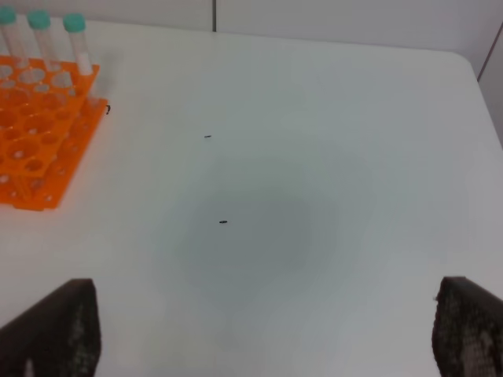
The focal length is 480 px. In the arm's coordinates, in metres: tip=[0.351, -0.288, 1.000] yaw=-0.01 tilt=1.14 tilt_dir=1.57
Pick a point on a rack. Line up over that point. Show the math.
Rack: at (39, 133)
Spot straight below the gripper: below the picture
Error right in the picture ≈ -0.201 m
Error up in the picture ≈ 0.297 m
Picture right, in the arm's axes = (cos(yaw), sin(yaw)) = (cos(-0.01), sin(-0.01)) = (1.000, -0.010)
Picture up, in the arm's axes = (-sin(yaw), cos(yaw)) = (0.010, 1.000)
Move = error right * picture right + error up * picture up = -0.201 * (1.000, -0.010) + 0.297 * (0.010, 1.000) = (-0.198, 0.299) m
Goal = tip + move = (0.351, -0.288) + (-0.198, 0.299) = (0.153, 0.011) m
Length of the move = sqrt((-0.198)^2 + 0.299^2) = 0.359 m
Lined up to begin with (within 0.02 m)? 0.359 >= 0.02, so no
